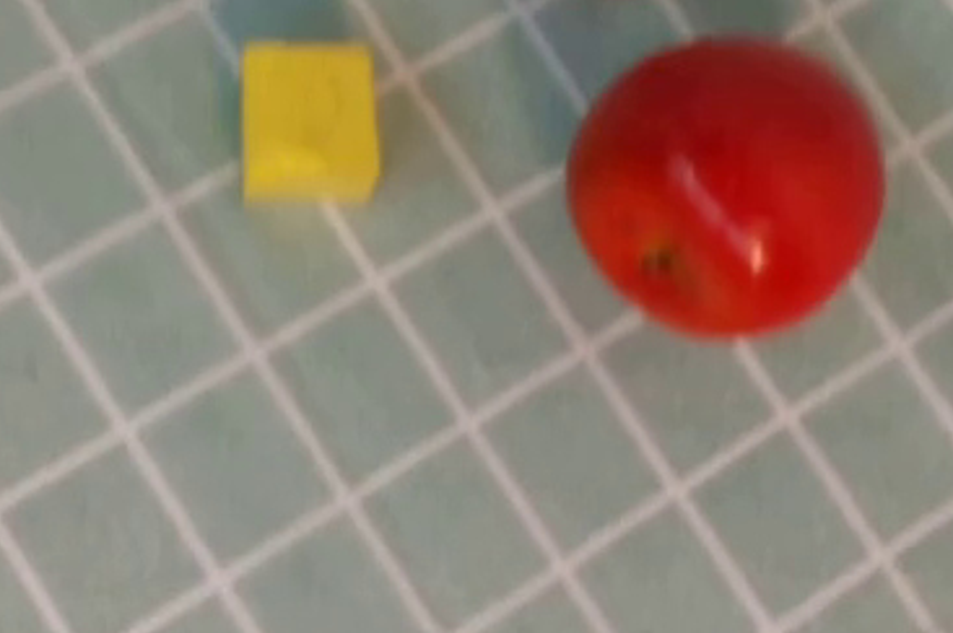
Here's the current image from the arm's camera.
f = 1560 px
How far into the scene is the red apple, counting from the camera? 39.6 cm, roughly.
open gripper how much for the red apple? Around 8.2 cm, I'd say.
